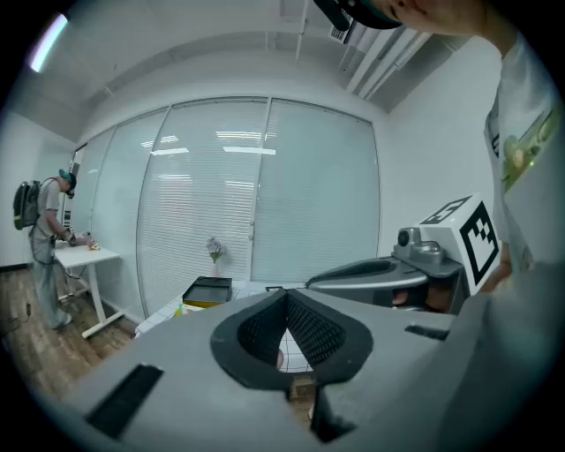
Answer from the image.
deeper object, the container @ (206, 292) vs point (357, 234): point (357, 234)
